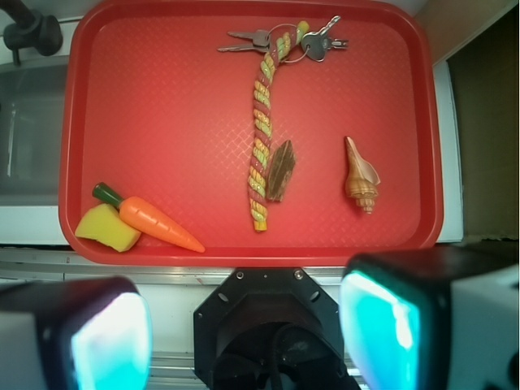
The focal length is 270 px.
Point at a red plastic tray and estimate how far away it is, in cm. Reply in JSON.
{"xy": [163, 98], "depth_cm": 29.6}
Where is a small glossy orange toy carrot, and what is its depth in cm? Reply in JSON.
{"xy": [158, 223], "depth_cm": 26.9}
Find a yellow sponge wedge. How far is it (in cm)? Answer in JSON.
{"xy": [106, 229], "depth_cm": 26.1}
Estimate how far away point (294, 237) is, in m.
0.291
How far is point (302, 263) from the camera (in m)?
0.278
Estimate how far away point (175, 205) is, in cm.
28.9
